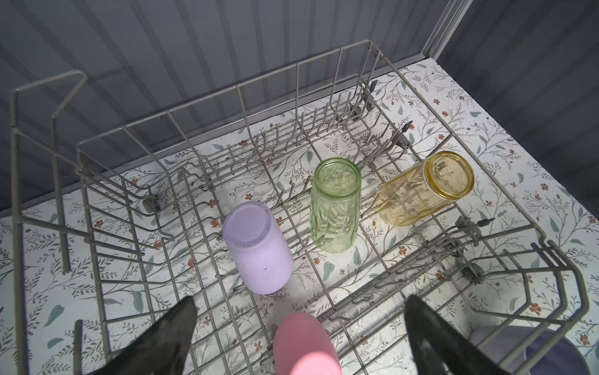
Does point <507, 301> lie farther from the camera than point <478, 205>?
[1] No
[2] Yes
[1]
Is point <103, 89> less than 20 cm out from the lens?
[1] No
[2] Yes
[1]
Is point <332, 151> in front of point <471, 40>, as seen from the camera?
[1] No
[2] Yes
[2]
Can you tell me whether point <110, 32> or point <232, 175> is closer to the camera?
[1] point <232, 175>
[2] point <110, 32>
[2]
